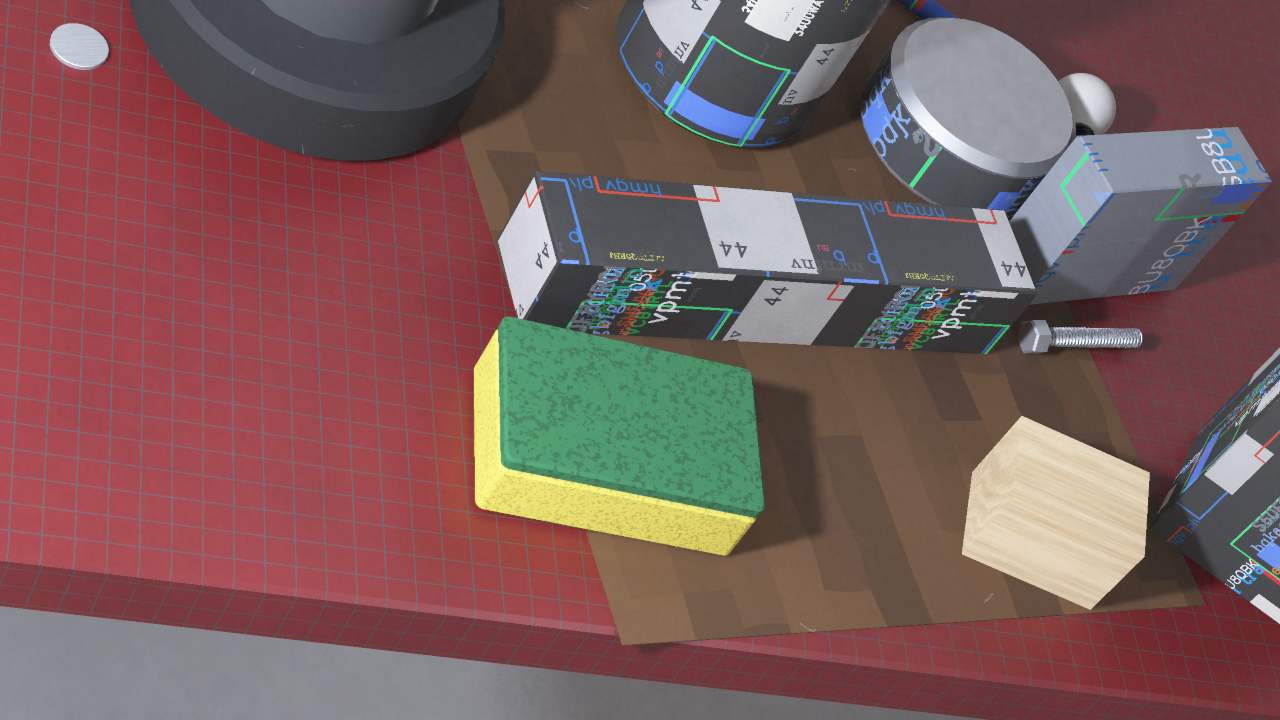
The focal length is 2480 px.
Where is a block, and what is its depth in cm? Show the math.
Location: (1057, 513)
Edges: (972, 476), (1144, 551)
Span in the image = √((1144 − 972)² + (551 − 476)²) = 188 px
Real span ≈ 6.9 cm
Depth = focal length × real span / span in the image = 2480 × 6.9 / 188 = 91.0 cm
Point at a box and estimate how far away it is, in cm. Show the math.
Location: (1134, 210)
Edges: (1010, 224), (1255, 199)
Span in the image = √((1255 − 1010)² + (224 − 199)²) = 246 px
Real span ≈ 9.8 cm
Depth = focal length × real span / span in the image = 2480 × 9.8 / 246 = 98.8 cm
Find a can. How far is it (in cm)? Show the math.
Location: (966, 115)
Edges: (886, 53), (1042, 178)
Span in the image = √((1042 − 886)² + (178 − 53)²) = 200 px
Real span ≈ 8.0 cm
Depth = focal length × real span / span in the image = 2480 × 8.0 / 200 = 99.2 cm
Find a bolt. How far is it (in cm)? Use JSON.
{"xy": [1047, 337], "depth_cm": 96.1}
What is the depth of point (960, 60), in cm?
100.4
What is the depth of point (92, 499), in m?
0.760
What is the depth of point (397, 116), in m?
0.869
